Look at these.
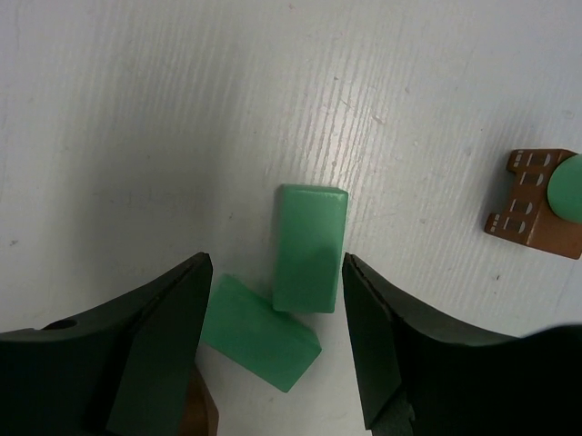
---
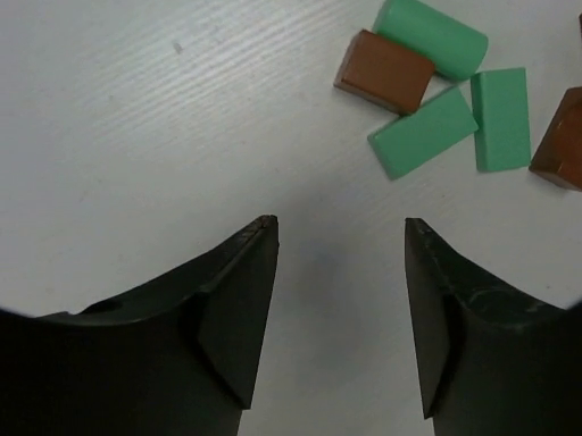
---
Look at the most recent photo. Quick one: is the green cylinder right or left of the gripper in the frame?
right
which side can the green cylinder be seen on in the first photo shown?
right
